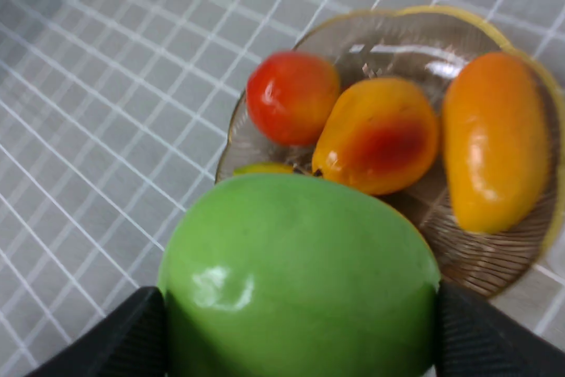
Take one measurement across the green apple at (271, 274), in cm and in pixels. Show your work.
Real span: about 6.4 cm
Opposite edges: (159, 274), (440, 274)
Apparent span = 440 - 159 = 281 px
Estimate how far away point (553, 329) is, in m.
0.290
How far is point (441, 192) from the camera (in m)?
0.331
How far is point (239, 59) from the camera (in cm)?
43.5
